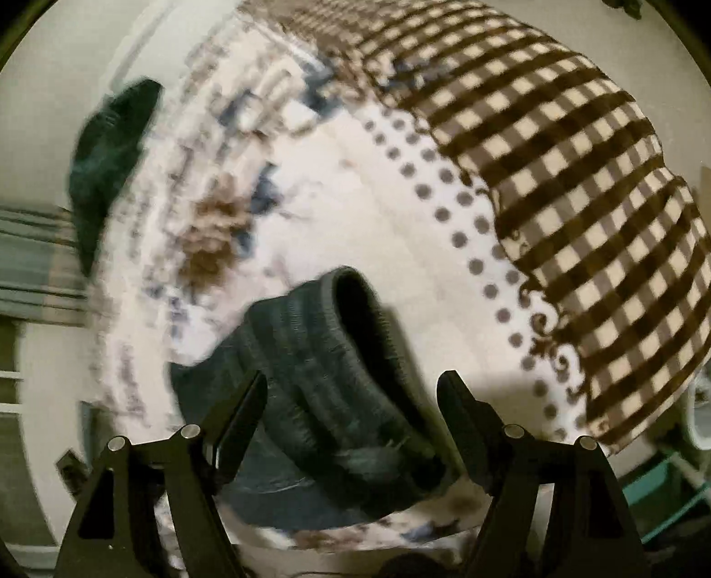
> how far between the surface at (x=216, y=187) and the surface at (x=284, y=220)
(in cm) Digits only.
18
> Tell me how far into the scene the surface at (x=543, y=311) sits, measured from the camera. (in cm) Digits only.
18
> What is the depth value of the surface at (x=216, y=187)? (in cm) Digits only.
37
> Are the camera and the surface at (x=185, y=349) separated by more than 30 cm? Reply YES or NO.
YES
